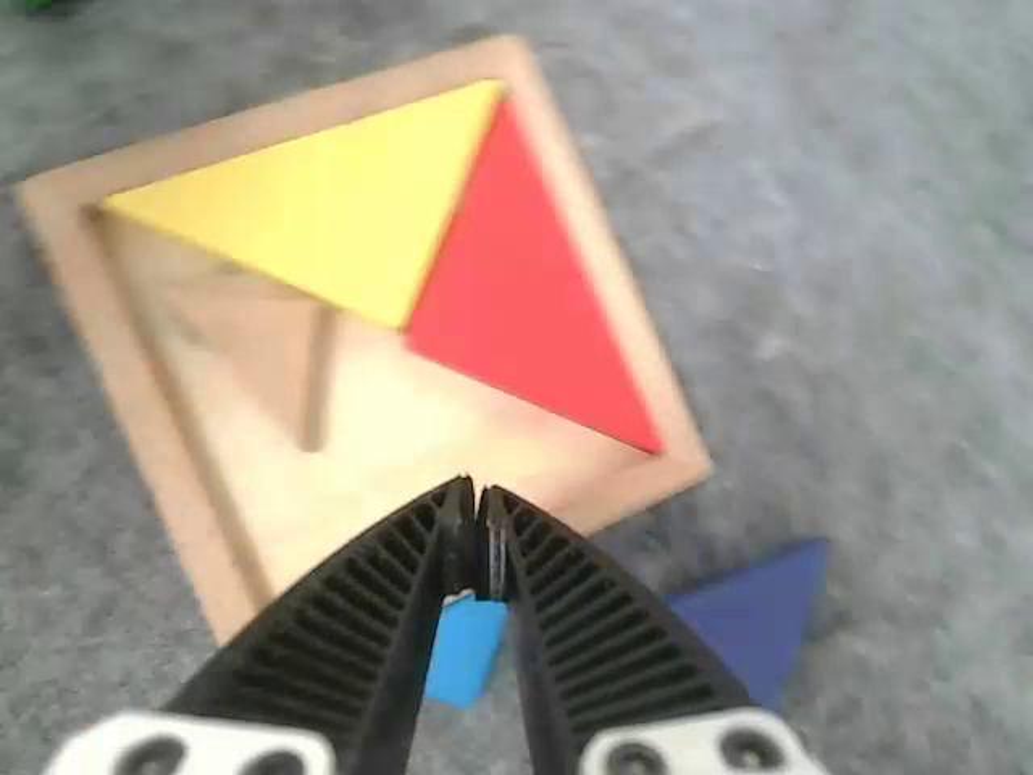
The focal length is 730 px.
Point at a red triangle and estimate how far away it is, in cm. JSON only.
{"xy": [507, 314], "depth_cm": 18.2}
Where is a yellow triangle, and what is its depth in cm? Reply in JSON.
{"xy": [339, 210], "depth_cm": 17.4}
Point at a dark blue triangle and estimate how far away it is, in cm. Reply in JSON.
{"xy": [751, 614], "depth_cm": 18.7}
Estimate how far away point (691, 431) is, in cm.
19.5
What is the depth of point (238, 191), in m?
0.168
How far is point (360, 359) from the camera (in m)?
0.177
